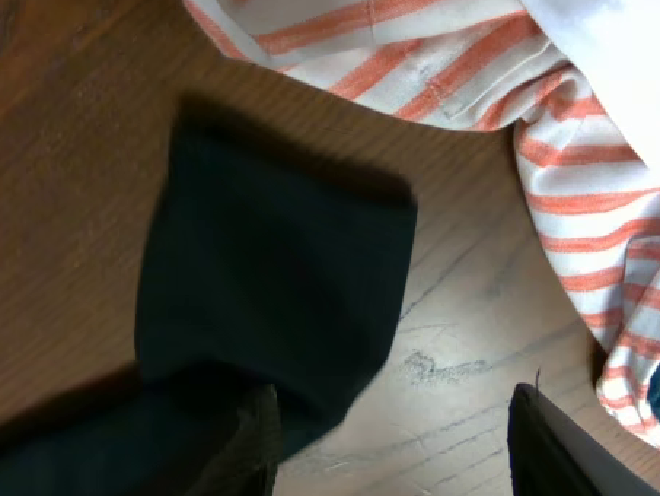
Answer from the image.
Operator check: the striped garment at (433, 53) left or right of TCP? Right
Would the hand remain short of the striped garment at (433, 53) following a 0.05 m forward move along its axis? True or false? True
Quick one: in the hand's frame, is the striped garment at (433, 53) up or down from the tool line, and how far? Up by 0.064 m
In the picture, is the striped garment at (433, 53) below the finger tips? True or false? False
